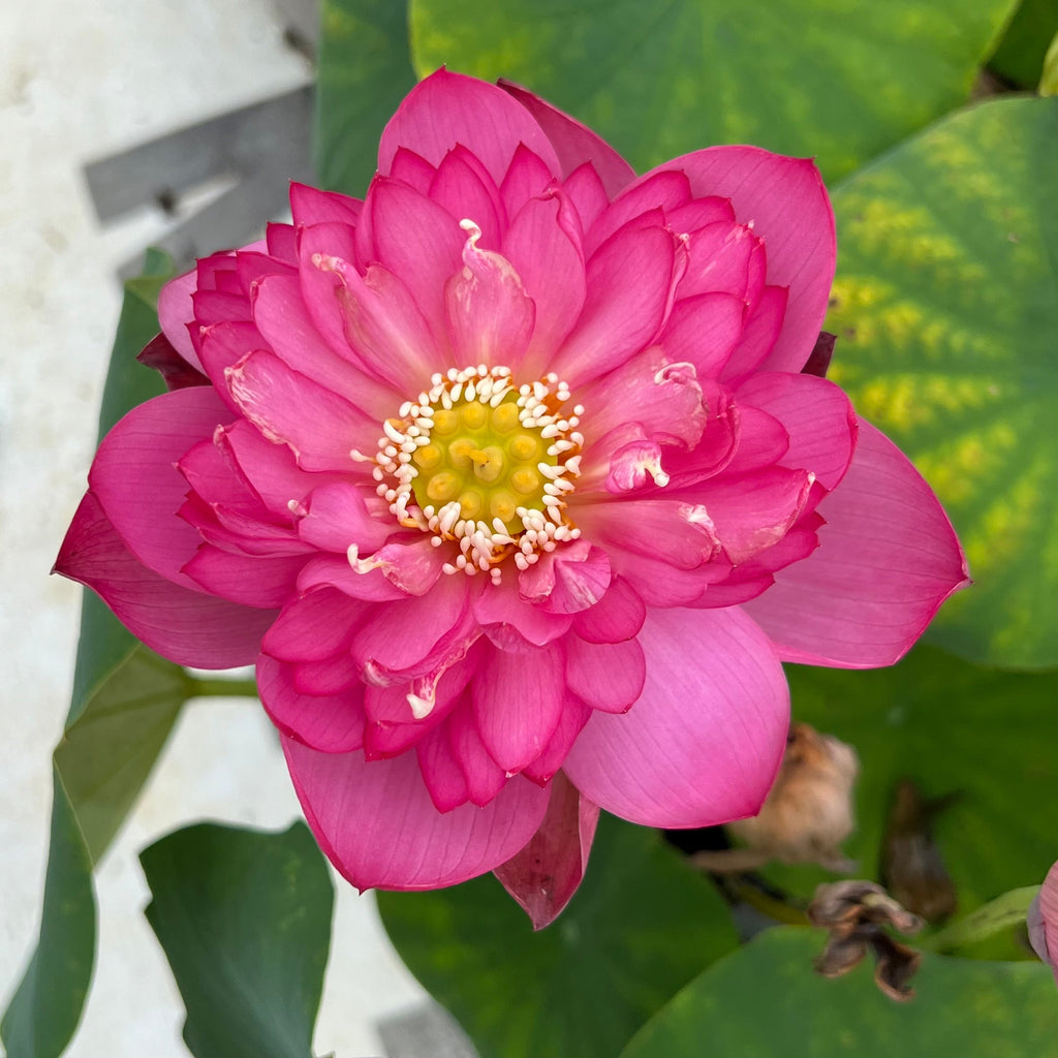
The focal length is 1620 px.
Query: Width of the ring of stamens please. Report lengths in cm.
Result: Approximately 3.9 cm
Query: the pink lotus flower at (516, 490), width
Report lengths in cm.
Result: Approximately 15.8 cm
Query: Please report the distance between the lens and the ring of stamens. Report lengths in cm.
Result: Approximately 32.9 cm
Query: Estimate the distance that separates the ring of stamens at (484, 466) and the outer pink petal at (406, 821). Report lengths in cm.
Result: Approximately 7.2 cm
